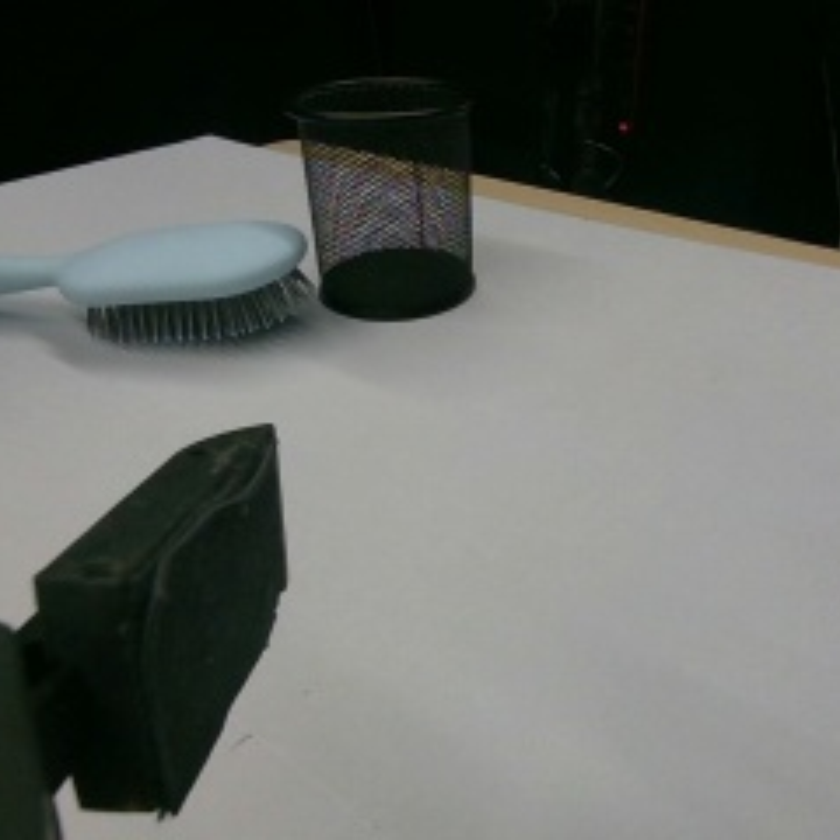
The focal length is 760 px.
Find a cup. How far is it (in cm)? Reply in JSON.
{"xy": [379, 127], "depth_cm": 32.5}
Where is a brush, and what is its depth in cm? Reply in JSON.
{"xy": [183, 285], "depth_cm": 33.3}
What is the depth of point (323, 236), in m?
0.37
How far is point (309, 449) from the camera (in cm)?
29.0
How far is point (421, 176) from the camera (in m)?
0.34
